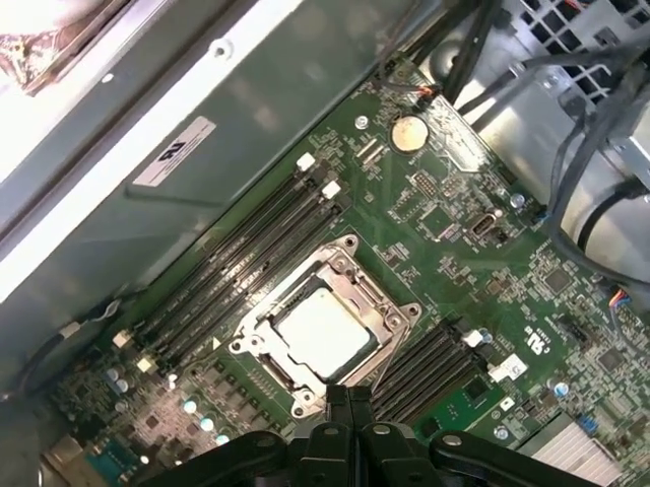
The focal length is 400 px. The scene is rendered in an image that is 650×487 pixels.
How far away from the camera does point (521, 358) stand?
0.789ft

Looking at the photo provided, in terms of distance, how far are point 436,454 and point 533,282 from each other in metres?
0.16

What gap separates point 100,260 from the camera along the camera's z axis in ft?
0.52

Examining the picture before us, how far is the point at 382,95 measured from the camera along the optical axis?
232 mm

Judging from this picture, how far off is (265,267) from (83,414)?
5.94 inches

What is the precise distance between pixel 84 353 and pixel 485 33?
0.31m

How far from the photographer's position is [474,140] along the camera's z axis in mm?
232

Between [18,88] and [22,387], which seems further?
[18,88]

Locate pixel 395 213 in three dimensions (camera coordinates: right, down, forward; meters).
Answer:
(0.043, -0.020, 0.237)

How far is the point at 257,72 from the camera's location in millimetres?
125

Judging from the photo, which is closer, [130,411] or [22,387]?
[22,387]

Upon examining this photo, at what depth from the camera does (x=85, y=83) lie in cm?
25.7

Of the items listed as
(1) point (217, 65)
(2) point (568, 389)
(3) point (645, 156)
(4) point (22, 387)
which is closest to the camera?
(1) point (217, 65)

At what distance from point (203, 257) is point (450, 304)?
0.492ft

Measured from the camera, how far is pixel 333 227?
0.24 m

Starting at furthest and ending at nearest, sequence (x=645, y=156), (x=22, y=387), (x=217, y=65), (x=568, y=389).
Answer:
(x=568, y=389)
(x=22, y=387)
(x=645, y=156)
(x=217, y=65)

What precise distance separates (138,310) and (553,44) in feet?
0.94

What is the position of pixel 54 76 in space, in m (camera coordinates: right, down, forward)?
(-0.172, -0.110, 0.255)

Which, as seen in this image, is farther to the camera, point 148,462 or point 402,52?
point 148,462

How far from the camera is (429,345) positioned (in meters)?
0.24

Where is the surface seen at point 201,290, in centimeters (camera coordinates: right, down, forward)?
(-7.3, 2.6, 24.3)

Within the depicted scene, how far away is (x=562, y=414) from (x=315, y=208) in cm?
19.3

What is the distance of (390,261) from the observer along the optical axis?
9.40 inches
